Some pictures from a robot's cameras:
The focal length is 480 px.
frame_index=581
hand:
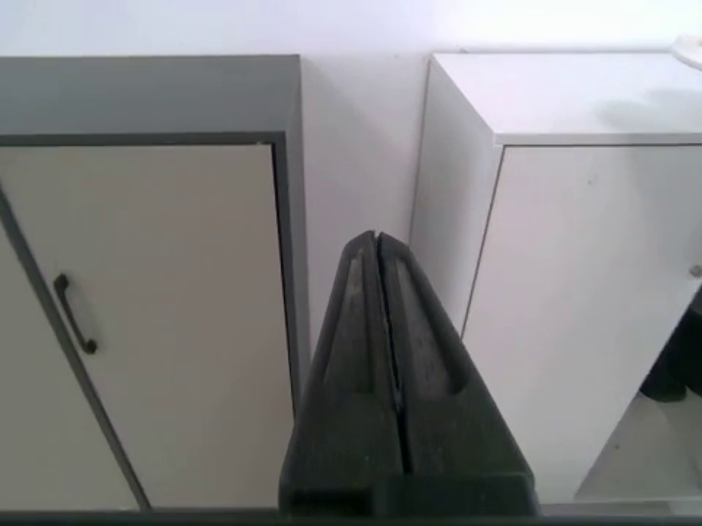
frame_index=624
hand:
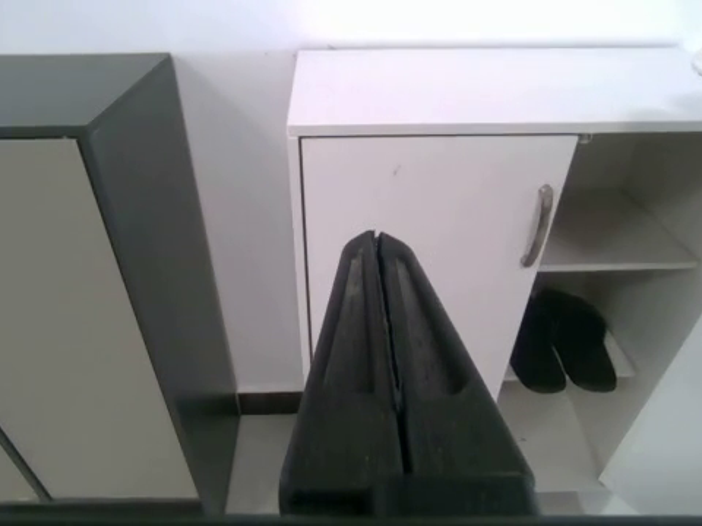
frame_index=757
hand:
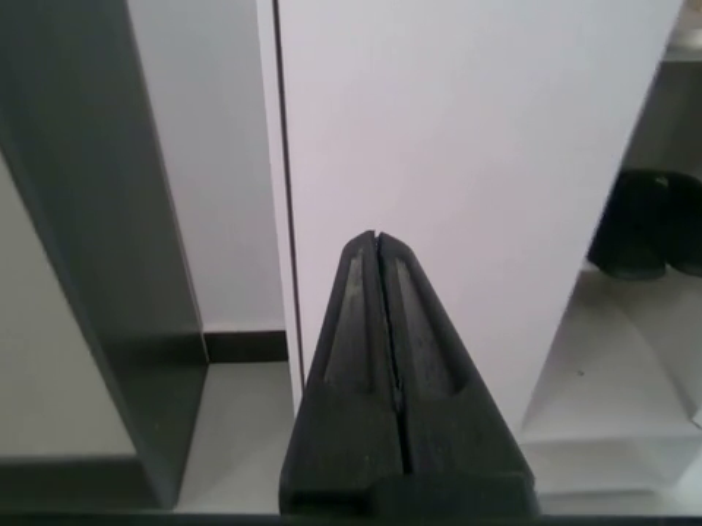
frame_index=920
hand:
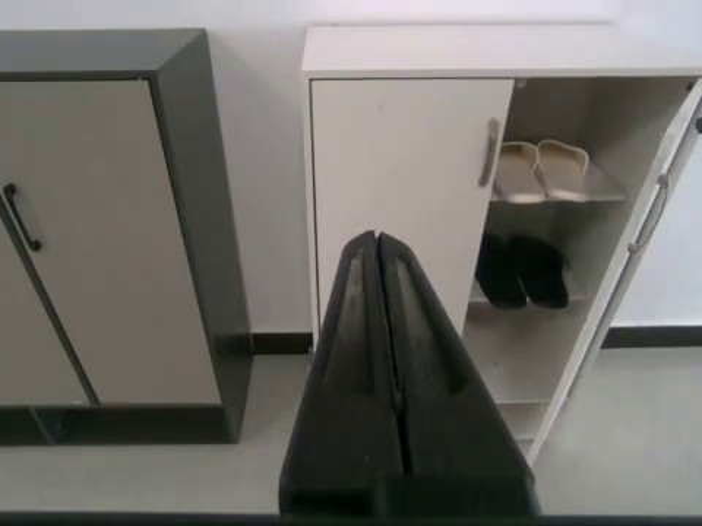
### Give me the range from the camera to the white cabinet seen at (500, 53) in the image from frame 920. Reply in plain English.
604 mm.

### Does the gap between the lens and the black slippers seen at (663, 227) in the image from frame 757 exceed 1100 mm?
no

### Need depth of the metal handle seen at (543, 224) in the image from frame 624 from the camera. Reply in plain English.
Maybe 446 mm.

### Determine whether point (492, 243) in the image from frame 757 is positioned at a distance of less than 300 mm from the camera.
no

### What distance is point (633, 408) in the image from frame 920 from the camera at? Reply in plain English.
Depth: 1046 mm.

